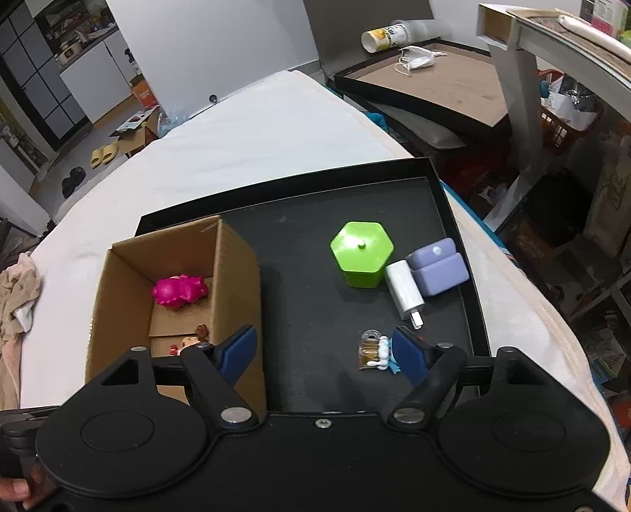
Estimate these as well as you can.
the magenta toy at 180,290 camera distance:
29.1 cm
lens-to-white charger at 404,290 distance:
25.3 cm
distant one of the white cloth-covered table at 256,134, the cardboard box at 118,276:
the white cloth-covered table
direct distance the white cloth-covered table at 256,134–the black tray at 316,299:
32.6 cm
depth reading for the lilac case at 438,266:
25.0 cm
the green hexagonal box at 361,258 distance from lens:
26.1 cm
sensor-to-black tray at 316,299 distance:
30.2 cm
